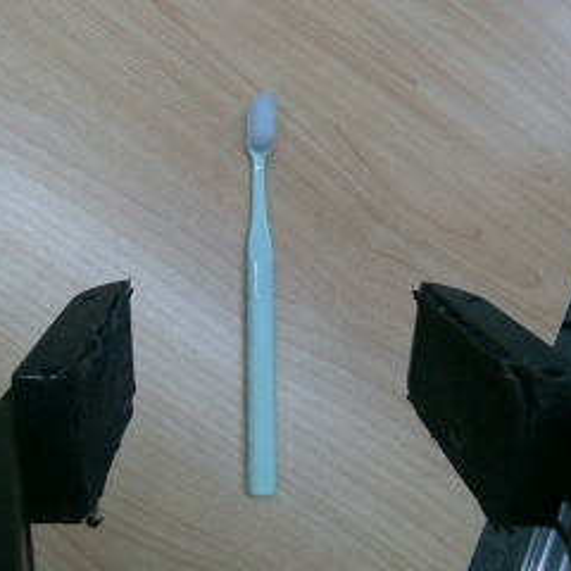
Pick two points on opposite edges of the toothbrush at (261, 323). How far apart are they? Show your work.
True size ≈ 18.6 cm
Edges: (261, 93), (261, 496)
Size in pixels = 496 - 93 = 403 px
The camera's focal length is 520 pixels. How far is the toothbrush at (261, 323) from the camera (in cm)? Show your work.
Depth = focal length * true size / size in pixels = 520 * 18.6 / 403 = 24.0 cm
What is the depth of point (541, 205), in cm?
29.6
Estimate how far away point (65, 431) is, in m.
0.07
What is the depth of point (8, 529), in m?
0.05
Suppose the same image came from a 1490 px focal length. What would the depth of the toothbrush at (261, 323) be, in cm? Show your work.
Depth = focal length * true size / size in pixels = 1490 * 18.6 / 403 = 68.8 cm
